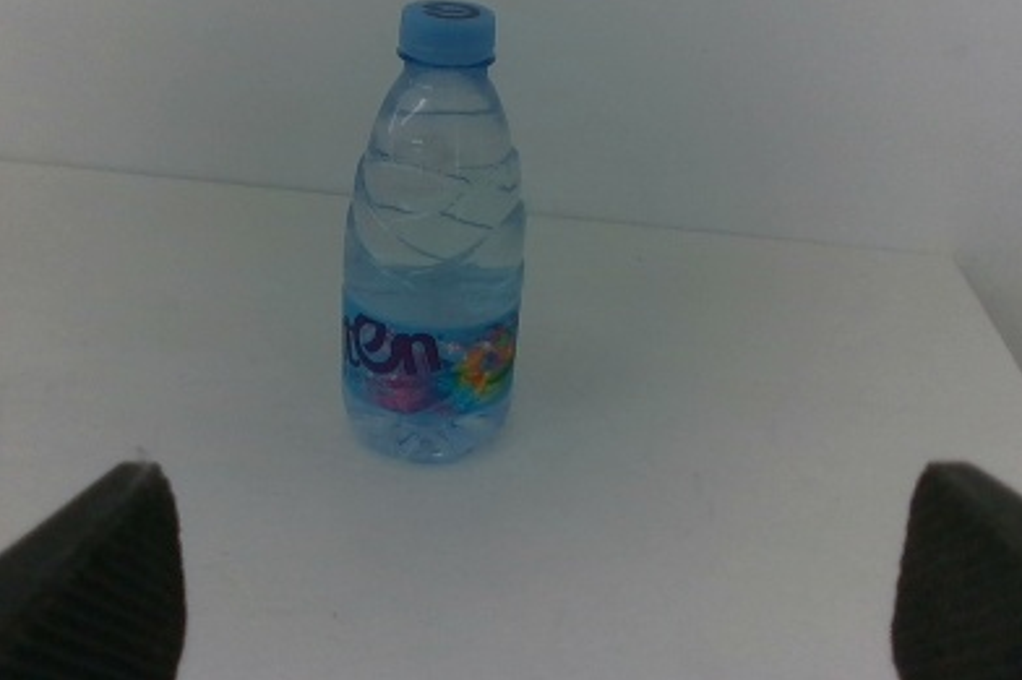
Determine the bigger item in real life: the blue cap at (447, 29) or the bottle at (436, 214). The bottle.
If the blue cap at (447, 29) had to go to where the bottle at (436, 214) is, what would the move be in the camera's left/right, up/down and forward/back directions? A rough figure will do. 4 millimetres left, then 59 millimetres down, then 18 millimetres forward.
